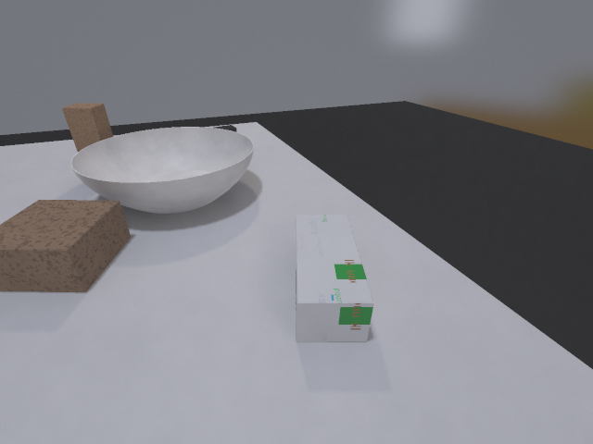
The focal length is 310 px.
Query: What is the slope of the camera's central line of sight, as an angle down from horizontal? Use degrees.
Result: 31
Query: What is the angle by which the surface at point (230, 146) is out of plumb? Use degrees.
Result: 30
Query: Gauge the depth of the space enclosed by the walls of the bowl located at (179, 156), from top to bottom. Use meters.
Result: 0.058
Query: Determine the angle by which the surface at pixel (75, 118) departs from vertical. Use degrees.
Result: 0
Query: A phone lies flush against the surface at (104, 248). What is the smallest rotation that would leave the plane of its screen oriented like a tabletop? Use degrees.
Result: 90
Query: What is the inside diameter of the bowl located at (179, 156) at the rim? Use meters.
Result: 0.219
